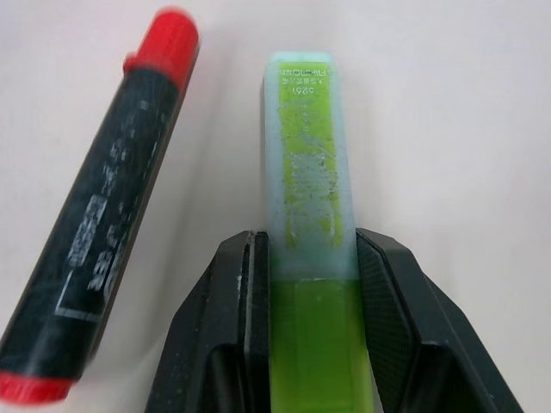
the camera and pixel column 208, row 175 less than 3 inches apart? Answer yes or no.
no
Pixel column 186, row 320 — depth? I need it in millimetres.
~63 millimetres
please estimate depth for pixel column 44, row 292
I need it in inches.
~3 inches
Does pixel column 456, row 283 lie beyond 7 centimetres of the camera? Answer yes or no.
yes
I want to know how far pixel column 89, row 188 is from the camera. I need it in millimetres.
~86 millimetres
